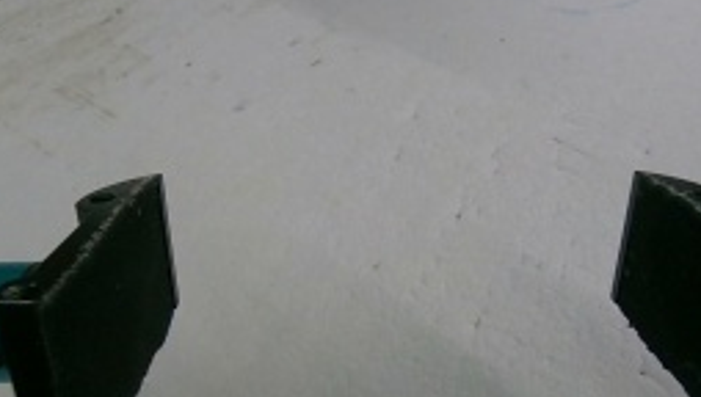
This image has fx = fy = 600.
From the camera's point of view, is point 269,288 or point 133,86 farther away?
Point 133,86.
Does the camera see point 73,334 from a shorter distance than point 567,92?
yes
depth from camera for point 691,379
About 86 millimetres.
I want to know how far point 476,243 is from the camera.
Estimated at 155 millimetres.
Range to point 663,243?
About 94 millimetres.
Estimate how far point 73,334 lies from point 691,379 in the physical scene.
Estimated: 86 millimetres.
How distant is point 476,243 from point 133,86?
Approximately 125 millimetres.
